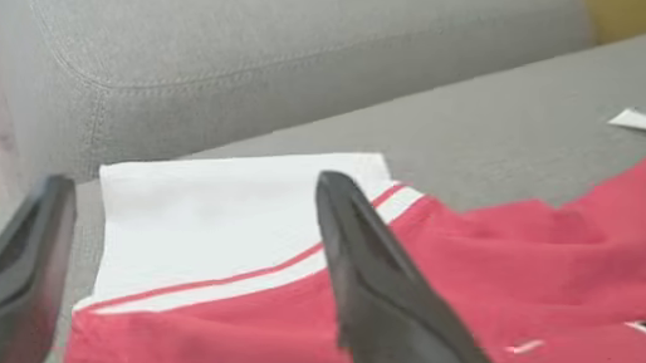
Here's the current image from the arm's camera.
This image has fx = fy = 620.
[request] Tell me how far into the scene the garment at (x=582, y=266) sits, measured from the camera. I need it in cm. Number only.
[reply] 26.6
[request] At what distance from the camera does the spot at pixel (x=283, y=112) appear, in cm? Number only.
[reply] 50.2
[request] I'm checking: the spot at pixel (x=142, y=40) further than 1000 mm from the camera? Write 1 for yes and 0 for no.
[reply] 0
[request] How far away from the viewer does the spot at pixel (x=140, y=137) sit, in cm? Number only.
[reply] 45.3
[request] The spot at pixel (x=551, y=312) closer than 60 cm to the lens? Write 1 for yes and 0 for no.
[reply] 1
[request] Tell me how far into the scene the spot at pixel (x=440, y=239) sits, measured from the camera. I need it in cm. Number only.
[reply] 27.1
